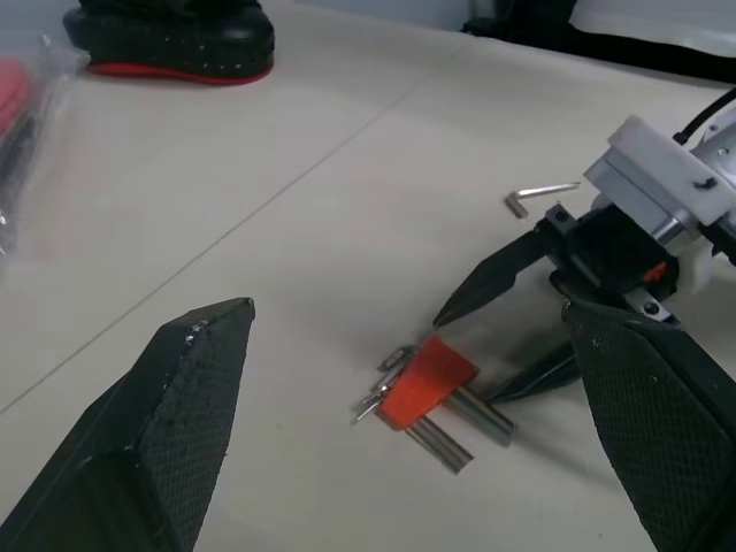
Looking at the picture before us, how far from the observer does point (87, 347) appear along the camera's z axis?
0.223 m

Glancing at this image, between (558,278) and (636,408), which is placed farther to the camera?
(558,278)

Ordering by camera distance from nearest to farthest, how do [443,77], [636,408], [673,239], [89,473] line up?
[89,473], [636,408], [673,239], [443,77]

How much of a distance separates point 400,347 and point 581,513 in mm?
104

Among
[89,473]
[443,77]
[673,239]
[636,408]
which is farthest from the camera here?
[443,77]

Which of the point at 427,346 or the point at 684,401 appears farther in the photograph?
the point at 427,346

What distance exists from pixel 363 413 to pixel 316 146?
25.6cm

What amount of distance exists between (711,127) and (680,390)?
164 millimetres

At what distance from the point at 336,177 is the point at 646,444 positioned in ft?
1.009

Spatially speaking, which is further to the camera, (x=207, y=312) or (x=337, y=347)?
(x=337, y=347)

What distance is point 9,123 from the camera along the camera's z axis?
0.311 m

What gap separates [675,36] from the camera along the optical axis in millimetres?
551

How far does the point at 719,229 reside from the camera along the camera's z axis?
163 millimetres

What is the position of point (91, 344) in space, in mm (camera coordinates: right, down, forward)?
(-139, 33, 225)

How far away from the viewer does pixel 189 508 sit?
0.067 m

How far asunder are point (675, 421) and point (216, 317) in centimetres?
7.6

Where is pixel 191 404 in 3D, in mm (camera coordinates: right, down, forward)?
(-27, 19, 69)

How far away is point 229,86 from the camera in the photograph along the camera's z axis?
0.477m

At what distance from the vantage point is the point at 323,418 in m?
0.203

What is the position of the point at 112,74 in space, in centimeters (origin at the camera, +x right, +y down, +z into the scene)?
(-26.9, -21.4, 47.1)

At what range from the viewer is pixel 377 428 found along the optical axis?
0.201 m

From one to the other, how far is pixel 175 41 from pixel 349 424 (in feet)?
1.378

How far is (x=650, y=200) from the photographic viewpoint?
0.169m
